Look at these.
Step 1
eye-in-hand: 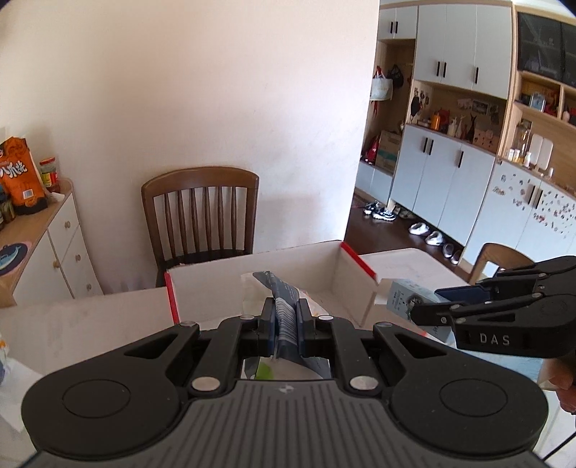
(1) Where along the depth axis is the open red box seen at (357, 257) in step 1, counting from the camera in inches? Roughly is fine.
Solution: Somewhere near 16 inches.
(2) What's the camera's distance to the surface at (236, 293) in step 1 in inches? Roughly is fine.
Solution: 16 inches from the camera.
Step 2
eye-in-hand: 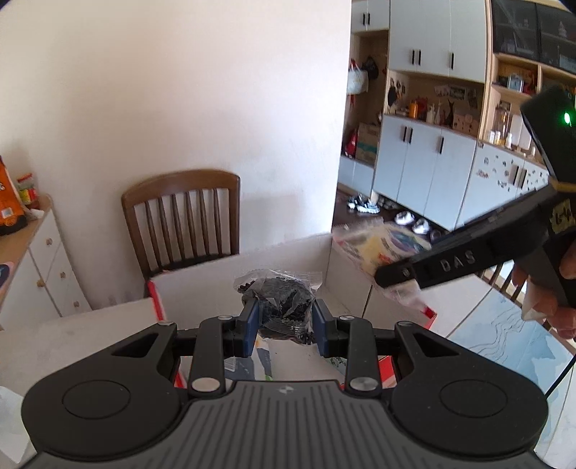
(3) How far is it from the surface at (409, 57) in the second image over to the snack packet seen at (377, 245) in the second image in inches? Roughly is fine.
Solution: About 96 inches.
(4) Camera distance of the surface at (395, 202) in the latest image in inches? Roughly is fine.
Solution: That's 98 inches.
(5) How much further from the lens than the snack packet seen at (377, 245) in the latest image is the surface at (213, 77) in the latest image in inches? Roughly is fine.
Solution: Looks like 24 inches.
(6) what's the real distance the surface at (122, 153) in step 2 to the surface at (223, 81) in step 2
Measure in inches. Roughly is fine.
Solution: approx 17 inches
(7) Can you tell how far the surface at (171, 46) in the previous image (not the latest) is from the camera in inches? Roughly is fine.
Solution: Around 27 inches.
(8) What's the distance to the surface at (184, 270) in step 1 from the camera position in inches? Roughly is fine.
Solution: 13 inches, roughly.
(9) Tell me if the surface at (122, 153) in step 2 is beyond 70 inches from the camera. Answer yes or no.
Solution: No
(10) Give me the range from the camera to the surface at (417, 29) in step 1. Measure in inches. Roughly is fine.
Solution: 67 inches from the camera.
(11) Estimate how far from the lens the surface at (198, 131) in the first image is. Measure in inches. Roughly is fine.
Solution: About 35 inches.
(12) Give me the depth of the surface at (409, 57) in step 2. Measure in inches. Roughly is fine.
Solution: Its depth is about 69 inches.
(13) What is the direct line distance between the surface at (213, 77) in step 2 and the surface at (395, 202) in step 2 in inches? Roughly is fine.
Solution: I'd say 85 inches.
